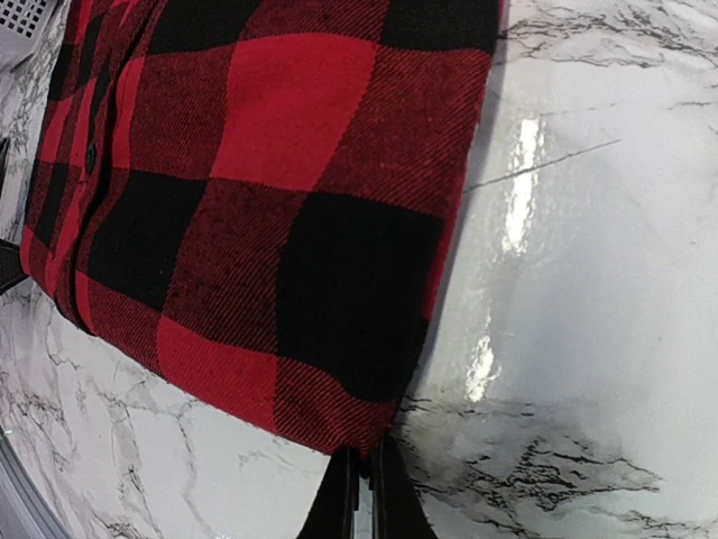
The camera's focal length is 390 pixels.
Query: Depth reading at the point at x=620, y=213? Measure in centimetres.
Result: 7.5 cm
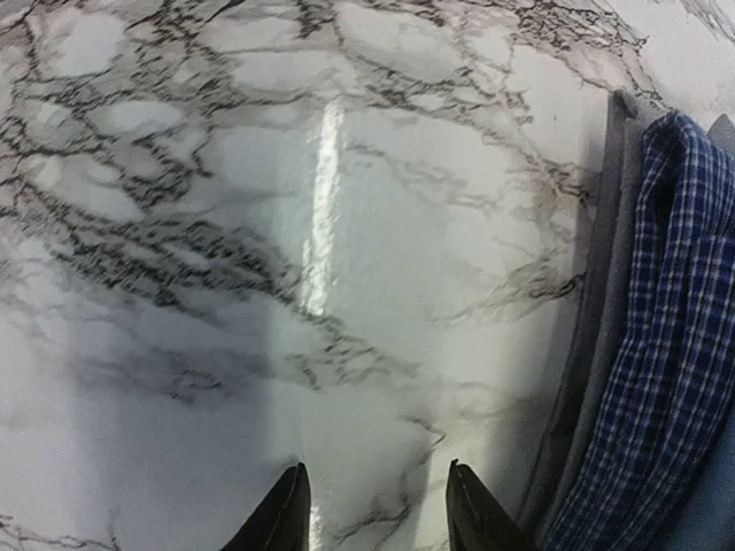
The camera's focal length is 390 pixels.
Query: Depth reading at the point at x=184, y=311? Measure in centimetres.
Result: 8.7 cm
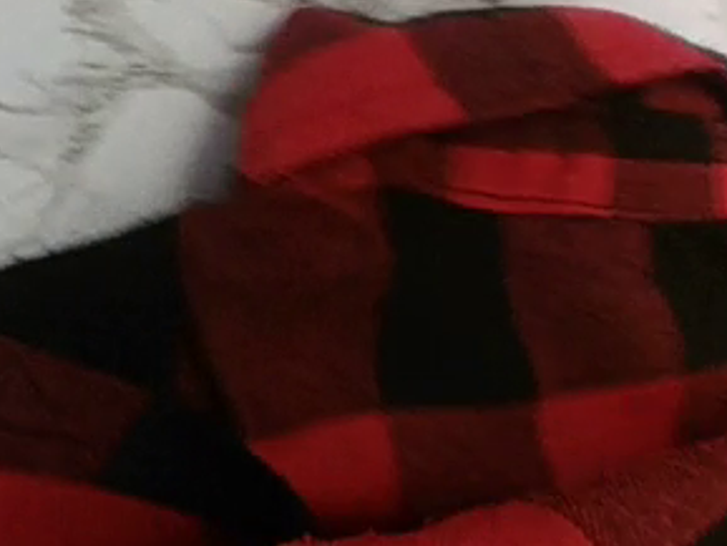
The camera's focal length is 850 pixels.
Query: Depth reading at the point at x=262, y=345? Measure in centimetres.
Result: 13.3 cm
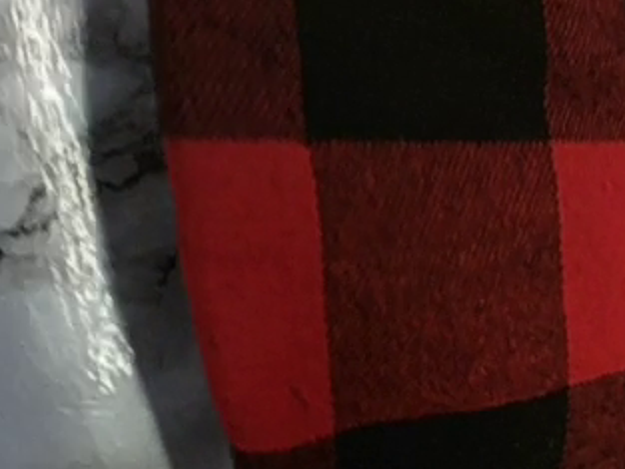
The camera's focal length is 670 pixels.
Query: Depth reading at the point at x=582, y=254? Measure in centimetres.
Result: 9.8 cm
